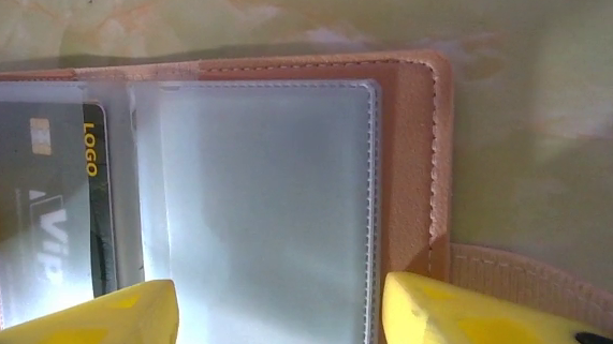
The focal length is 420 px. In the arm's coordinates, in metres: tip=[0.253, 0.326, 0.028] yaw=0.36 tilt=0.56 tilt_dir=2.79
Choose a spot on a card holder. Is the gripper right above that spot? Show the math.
Card holder: at (259, 196)
Where the gripper would land: (296, 279)
Gap right in the image ≈ -0.010 m
Gap up in the image ≈ 0.020 m
Image right, in the arm's axes = (cos(yaw), sin(yaw)) = (cos(0.36), sin(0.36)) = (0.936, 0.352)
Image up, in the arm's axes = (-sin(yaw), cos(yaw)) = (-0.352, 0.936)
Move = gap right × image right + gap up × image up = -0.010 × (0.936, 0.352) + 0.020 × (-0.352, 0.936) = (-0.016, 0.015) m
New position = tip + move = (0.253, 0.326) + (-0.016, 0.015) = (0.237, 0.341) m
Distance to move = √((-0.016)² + 0.015²) = 0.022 m
Lined up (within 0.02 m)? 0.022 ≥ 0.02, so no
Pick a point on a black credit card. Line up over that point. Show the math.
Black credit card: at (44, 196)
Where the gripper would land: (296, 279)
Gap right in the image ≈ -0.086 m
Gap up in the image ≈ 0.014 m
Image right, in the arm's axes = (cos(yaw), sin(yaw)) = (cos(0.36), sin(0.36)) = (0.936, 0.352)
Image up, in the arm's axes = (-sin(yaw), cos(yaw)) = (-0.352, 0.936)
Move = gap right × image right + gap up × image up = -0.086 × (0.936, 0.352) + 0.014 × (-0.352, 0.936) = (-0.085, -0.017) m
New position = tip + move = (0.253, 0.326) + (-0.085, -0.017) = (0.168, 0.309) m
Distance to move = √((-0.085)² + (-0.017)²) = 0.087 m
Lined up already (within 0.02 m)? 0.087 ≥ 0.02, so no
